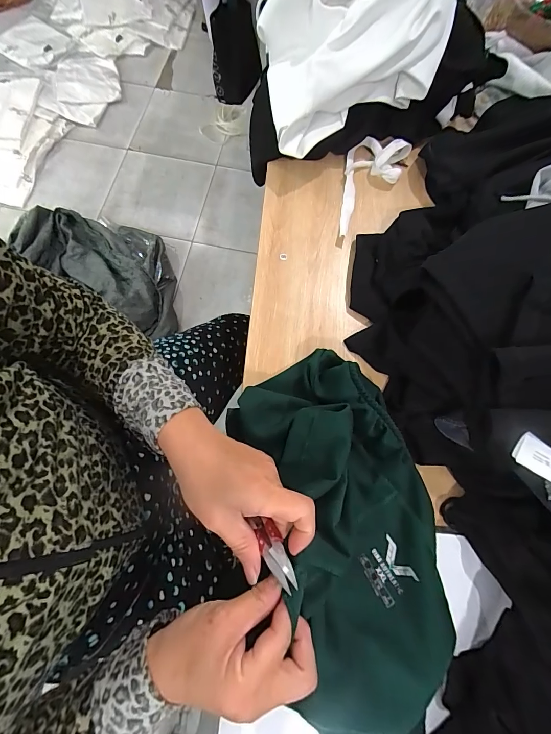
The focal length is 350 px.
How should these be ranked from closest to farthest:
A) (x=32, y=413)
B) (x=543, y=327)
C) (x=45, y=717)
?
1. (x=32, y=413)
2. (x=45, y=717)
3. (x=543, y=327)

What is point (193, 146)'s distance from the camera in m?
1.380

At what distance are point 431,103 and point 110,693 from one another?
815 mm

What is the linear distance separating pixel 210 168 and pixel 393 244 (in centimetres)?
118.8

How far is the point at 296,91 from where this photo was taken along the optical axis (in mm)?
461

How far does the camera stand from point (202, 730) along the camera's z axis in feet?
3.185

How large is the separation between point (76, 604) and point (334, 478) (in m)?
0.228

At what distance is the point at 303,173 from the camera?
0.545 m

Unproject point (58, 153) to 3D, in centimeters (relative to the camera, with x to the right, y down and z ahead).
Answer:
(-89.1, -88.3, 132.4)

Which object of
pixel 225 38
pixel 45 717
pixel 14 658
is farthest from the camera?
pixel 225 38

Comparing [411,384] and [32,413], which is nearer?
[32,413]

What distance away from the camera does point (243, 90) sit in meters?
1.006

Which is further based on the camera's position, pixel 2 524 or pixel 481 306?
pixel 481 306

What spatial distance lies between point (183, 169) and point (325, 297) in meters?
1.204

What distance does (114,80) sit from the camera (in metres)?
1.366

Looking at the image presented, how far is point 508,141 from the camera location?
479 millimetres

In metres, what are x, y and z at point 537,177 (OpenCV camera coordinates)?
(0.332, -0.243, 0.416)

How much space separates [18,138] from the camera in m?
1.263

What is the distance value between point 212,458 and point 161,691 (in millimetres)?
154

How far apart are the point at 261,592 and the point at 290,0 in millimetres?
749

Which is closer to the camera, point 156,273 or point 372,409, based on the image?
point 372,409

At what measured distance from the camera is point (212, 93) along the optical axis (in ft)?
4.666

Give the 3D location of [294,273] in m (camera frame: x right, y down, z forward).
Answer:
(0.027, -0.141, 0.496)
